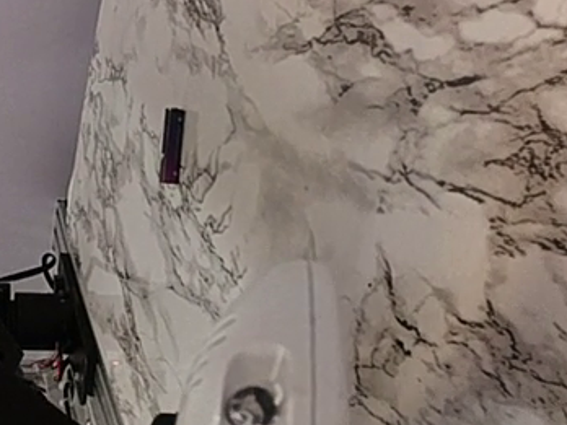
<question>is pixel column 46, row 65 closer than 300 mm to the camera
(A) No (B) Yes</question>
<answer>(A) No</answer>
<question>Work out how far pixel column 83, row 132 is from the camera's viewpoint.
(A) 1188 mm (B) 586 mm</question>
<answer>(B) 586 mm</answer>
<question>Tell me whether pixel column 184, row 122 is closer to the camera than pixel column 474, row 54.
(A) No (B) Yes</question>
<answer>(A) No</answer>
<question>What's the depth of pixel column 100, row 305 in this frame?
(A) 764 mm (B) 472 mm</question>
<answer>(B) 472 mm</answer>
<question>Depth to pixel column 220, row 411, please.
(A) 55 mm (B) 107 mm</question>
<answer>(A) 55 mm</answer>
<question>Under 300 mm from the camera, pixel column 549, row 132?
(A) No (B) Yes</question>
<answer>(B) Yes</answer>
